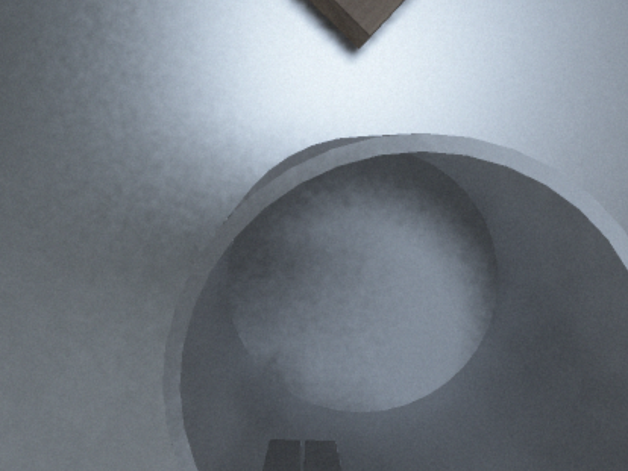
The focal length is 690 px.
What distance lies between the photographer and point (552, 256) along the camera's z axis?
0.157 m

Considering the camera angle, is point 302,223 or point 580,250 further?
point 302,223

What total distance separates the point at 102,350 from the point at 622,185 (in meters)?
0.167

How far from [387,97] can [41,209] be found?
110mm

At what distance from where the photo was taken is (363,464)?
179 mm

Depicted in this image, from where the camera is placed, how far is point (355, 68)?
20.3 centimetres

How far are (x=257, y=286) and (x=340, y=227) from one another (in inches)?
1.22

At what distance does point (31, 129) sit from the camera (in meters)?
0.202

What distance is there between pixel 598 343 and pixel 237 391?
0.086 metres

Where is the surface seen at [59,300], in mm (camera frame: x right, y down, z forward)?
(-79, 20, 210)

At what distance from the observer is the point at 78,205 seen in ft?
0.675

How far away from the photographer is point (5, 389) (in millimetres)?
213

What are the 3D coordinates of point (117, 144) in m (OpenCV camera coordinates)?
(-0.059, -0.027, 0.204)

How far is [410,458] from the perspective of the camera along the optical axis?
0.181m

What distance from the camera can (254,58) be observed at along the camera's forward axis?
0.202 m
